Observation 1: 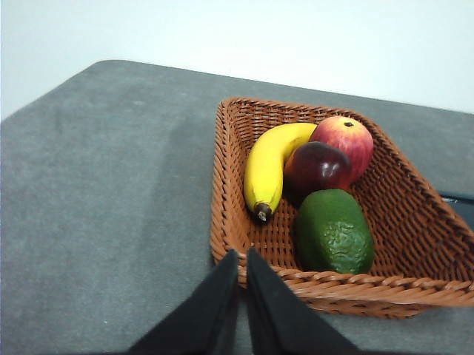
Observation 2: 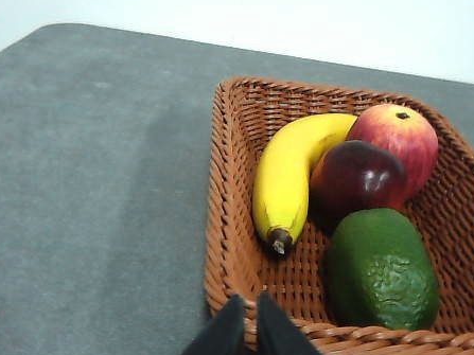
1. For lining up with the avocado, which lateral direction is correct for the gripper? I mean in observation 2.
right
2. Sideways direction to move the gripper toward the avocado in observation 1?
right
